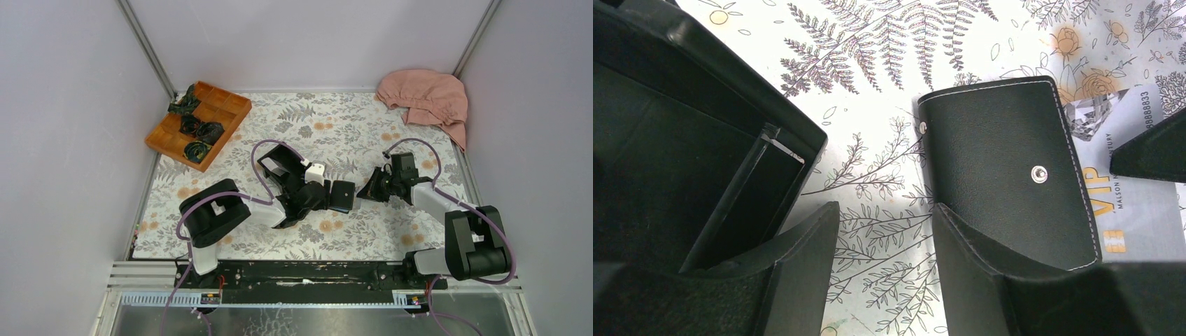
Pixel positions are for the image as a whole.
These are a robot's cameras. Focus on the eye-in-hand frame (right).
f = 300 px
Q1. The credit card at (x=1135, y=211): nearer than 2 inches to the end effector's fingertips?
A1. no

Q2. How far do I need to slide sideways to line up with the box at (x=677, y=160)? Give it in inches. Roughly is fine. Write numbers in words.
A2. four inches to the left

